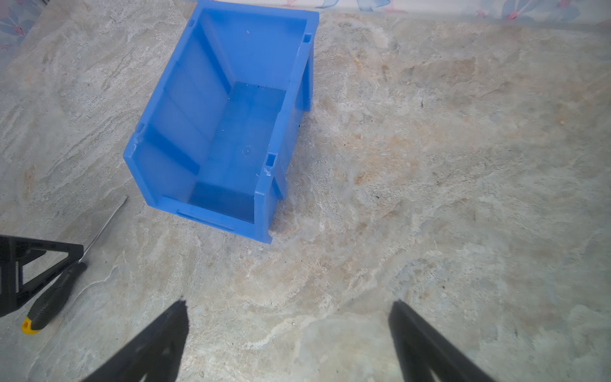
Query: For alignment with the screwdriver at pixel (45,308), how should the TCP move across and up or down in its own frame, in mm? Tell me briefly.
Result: You'd move 314 mm left and 154 mm down.
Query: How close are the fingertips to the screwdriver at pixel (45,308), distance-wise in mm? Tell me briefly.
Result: About 367 mm.
